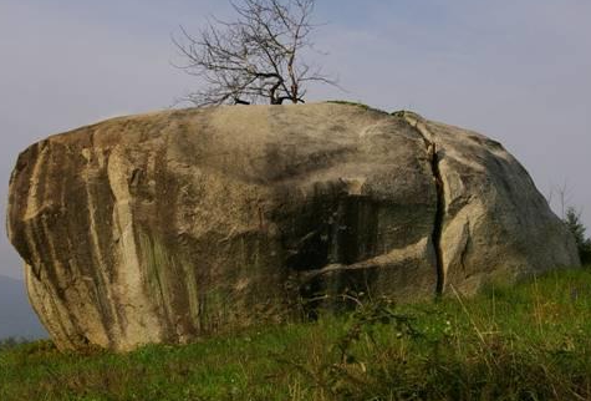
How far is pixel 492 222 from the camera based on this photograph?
12540mm

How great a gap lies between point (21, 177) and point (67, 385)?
6.90 meters

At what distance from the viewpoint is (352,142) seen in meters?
12.6

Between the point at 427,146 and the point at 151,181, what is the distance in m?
4.79

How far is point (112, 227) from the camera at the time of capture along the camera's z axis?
1221 cm

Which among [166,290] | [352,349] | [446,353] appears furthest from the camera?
[166,290]

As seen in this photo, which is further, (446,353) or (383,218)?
(383,218)

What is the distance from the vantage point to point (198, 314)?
38.2ft

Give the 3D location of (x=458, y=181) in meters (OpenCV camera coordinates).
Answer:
(2.69, -0.32, 12.64)

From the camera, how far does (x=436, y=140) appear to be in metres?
13.3

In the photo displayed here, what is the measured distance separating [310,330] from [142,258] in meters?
3.43

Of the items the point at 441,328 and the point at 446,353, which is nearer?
the point at 446,353

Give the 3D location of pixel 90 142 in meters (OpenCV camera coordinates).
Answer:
(-3.44, -0.97, 12.71)

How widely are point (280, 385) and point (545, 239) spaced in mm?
8527

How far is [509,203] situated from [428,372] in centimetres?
793

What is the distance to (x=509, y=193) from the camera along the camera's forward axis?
13.3 meters

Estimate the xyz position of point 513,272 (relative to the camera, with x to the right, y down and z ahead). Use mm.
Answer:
(3548, 1165, 12507)

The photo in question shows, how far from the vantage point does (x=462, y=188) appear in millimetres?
12582

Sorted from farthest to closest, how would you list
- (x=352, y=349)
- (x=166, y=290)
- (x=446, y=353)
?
(x=166, y=290) > (x=352, y=349) > (x=446, y=353)

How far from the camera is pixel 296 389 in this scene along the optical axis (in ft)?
18.7

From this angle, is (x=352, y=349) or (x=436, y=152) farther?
(x=436, y=152)

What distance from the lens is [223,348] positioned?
10.1 meters

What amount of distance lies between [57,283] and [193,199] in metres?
3.24
